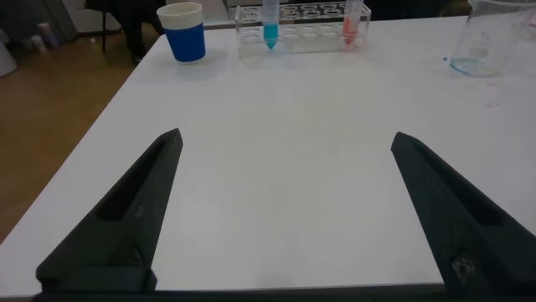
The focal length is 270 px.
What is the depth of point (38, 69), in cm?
224.5
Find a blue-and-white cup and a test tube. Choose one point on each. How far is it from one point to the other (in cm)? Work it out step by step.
Blue-and-white cup: pixel (179, 15), depth ~ 43.5 cm
Test tube: pixel (270, 13), depth ~ 47.1 cm
Offset in the image plane ~ 15.0 cm
Depth offset = 47.1 - 43.5 = 3.6 cm
Straight-line distance = sqrt(offset in the image plane**2 + depth offset**2) = sqrt(15.0**2 + 3.6**2) = 15.4 cm
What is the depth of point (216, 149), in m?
0.330
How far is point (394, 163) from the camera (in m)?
0.298
